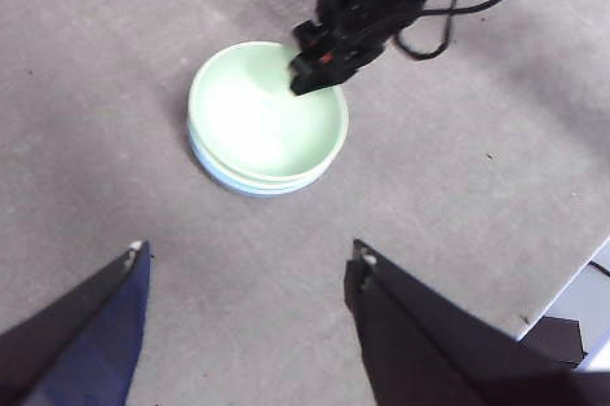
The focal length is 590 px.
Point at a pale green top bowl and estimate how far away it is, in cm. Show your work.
Pixel: (270, 135)
Opposite edges: (208, 61), (325, 167)
Span in pixels = √((325 - 208)² + (167 - 61)²) = 158 px
Real span ≈ 15.3 cm
Distance from the camera = focal length · real span / span in pixels = 590 · 15.3 / 158 = 57.1 cm
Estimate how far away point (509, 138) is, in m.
0.613
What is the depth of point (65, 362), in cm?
8.6
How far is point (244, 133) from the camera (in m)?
0.569
